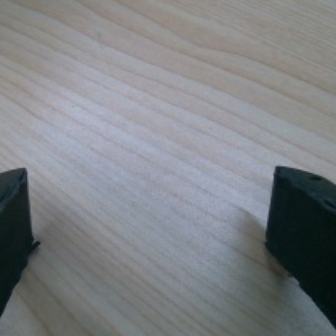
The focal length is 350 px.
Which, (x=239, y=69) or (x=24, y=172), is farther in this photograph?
(x=239, y=69)

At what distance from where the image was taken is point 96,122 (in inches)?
4.79

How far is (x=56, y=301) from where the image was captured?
9.1 cm

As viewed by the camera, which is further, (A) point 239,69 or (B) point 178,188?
(A) point 239,69

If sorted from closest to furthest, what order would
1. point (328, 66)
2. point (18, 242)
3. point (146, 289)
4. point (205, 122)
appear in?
point (18, 242), point (146, 289), point (205, 122), point (328, 66)

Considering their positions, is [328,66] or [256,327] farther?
[328,66]

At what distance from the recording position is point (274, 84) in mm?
140

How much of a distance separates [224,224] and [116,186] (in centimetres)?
3.5

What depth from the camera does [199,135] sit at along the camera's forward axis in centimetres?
12.4

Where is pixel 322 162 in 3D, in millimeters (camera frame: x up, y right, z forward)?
(2, 51, 124)

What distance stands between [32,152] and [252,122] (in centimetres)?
7.8

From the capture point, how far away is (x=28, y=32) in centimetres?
14.1

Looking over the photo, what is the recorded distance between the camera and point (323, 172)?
0.401ft

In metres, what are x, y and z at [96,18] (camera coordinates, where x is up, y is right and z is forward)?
(0.066, -0.031, 0.149)

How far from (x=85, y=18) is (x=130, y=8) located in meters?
0.02

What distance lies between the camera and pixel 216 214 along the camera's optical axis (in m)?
0.11

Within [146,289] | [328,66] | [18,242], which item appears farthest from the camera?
[328,66]

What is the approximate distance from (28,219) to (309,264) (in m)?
0.07

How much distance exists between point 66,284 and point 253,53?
114 millimetres

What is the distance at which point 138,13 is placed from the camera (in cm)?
15.4

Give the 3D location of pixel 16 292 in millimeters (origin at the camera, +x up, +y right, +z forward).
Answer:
(-34, -42, 91)

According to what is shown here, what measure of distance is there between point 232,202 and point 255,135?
28mm

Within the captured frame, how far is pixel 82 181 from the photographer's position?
0.11 meters
